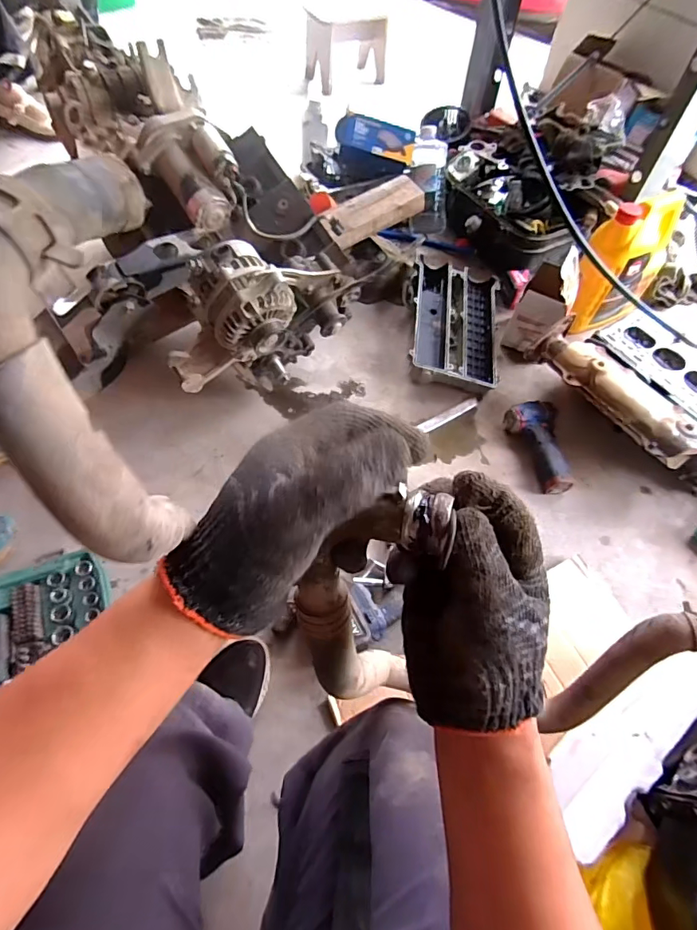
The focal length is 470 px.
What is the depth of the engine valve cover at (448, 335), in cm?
113.4
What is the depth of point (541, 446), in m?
0.959
